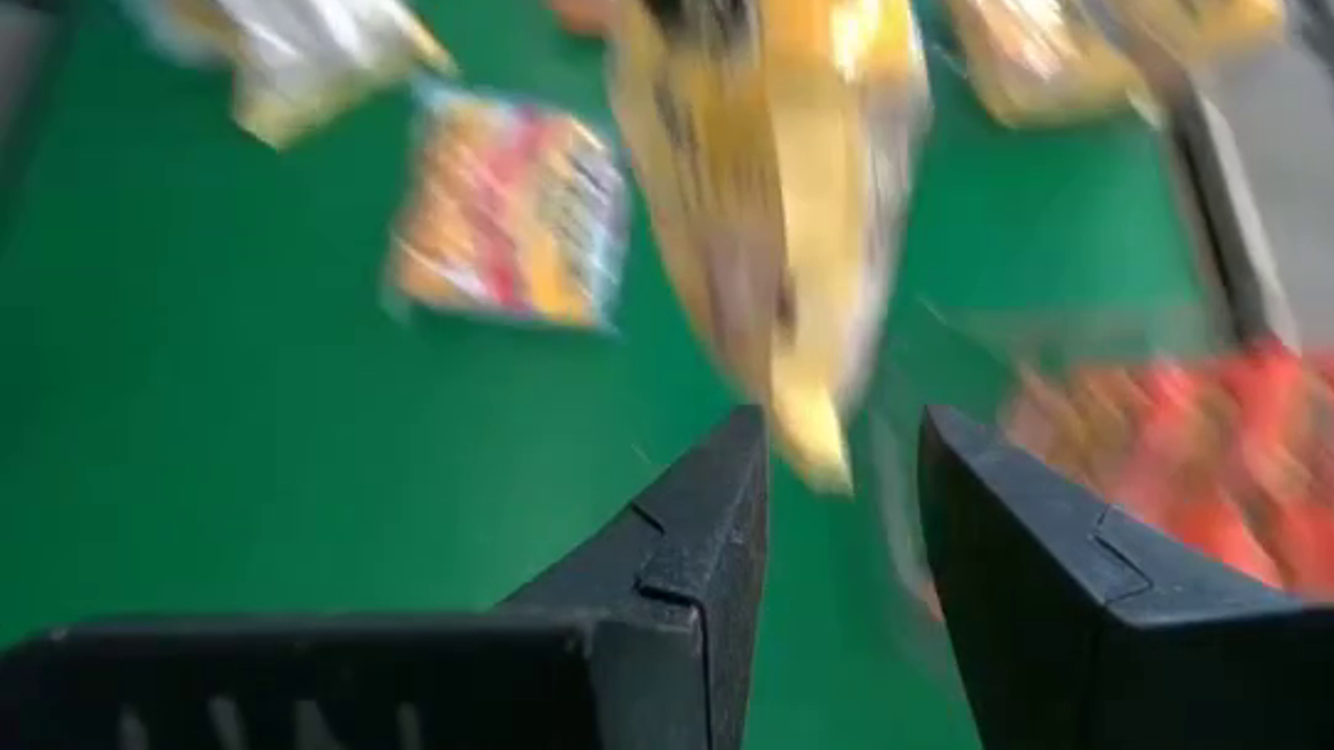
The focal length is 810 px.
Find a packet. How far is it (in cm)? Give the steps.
Position in the image: (511, 225)
Edges: (413, 192), (624, 228)
Apparent size = √((624 - 413)² + (228 - 192)²) = 214 px
Physical size ≈ 11.6 cm
Distance = focal length × physical size / apparent size = 810 × 11.6 / 214 = 43.9 cm
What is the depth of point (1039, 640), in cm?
7.1
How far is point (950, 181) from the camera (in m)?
0.529
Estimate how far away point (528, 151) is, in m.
0.460
